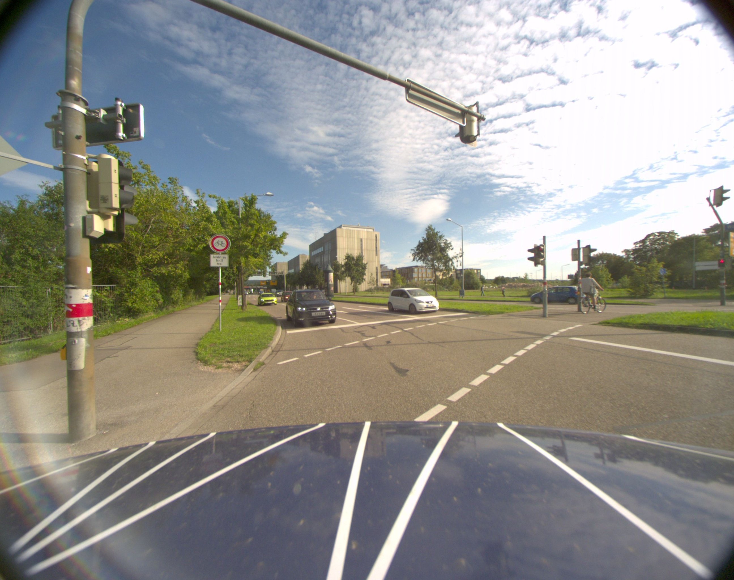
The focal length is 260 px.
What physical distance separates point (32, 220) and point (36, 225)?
0.31 meters

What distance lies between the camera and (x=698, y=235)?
189ft

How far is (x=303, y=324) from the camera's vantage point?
35.6ft

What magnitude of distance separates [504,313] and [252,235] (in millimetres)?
15095

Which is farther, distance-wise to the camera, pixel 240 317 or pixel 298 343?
pixel 240 317

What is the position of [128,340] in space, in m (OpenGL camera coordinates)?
(-8.31, -1.66, -8.93)

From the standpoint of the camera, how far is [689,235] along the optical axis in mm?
59515

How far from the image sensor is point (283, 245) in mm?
17119

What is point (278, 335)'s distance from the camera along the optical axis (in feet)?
30.9

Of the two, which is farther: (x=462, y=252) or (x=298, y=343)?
(x=462, y=252)

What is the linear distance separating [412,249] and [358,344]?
104 feet

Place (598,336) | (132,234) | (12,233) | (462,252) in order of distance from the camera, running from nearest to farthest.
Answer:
(598,336), (12,233), (132,234), (462,252)

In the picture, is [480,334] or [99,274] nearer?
[480,334]

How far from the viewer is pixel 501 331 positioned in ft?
29.3

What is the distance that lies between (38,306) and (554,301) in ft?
97.9

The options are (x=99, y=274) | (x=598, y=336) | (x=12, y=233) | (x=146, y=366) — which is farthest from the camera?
(x=99, y=274)

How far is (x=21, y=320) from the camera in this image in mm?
8826

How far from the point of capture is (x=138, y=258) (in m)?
12.9

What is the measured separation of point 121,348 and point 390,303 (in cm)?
1244

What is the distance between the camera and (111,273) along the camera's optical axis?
14394 millimetres

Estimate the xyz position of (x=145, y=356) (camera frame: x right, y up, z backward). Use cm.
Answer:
(-574, -165, -665)

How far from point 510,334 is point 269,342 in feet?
25.2

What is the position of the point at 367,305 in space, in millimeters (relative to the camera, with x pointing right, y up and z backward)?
(-119, -1181, -23577)
